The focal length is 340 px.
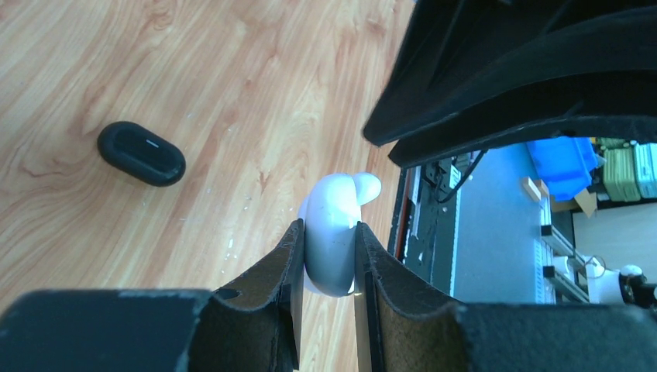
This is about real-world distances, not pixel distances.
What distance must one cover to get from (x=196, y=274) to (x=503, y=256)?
62.1 centimetres

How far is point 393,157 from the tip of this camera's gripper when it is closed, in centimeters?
6.1

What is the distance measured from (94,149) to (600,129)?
32.6cm

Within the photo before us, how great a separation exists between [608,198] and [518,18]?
4571mm

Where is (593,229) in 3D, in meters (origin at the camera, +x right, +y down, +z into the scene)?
(2.816, 0.433, 3.606)

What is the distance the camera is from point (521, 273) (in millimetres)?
731

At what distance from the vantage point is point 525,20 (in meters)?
0.120

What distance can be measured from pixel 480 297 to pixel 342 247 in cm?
55.7

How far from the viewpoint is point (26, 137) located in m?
0.239

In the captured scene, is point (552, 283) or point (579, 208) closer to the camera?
point (552, 283)

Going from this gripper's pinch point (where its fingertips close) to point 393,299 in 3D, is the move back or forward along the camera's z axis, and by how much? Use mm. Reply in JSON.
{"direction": "back", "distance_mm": 76}

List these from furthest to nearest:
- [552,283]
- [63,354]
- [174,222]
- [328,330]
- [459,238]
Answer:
[552,283] → [459,238] → [328,330] → [174,222] → [63,354]

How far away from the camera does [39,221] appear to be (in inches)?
9.22

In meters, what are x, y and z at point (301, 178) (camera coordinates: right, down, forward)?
(-0.038, -0.012, 0.393)

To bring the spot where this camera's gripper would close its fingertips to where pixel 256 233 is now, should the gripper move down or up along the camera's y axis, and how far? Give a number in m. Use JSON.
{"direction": "down", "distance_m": 0.028}

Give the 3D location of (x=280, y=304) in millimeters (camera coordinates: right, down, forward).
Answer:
(-12, 25, 72)

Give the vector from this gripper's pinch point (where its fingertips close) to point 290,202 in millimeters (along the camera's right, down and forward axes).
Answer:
(-48, -2, 226)

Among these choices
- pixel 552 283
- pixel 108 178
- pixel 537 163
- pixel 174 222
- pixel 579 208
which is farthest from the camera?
pixel 579 208

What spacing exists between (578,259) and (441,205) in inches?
25.48

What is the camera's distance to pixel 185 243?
294mm

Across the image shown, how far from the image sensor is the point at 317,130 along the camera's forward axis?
1.392ft

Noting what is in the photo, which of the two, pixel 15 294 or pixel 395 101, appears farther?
pixel 15 294

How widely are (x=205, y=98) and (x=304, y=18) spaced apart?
7.92 inches

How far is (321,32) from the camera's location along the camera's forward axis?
467mm

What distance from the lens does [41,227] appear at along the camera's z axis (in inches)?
9.20

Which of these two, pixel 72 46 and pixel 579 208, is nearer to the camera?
pixel 72 46

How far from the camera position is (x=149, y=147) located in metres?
0.270
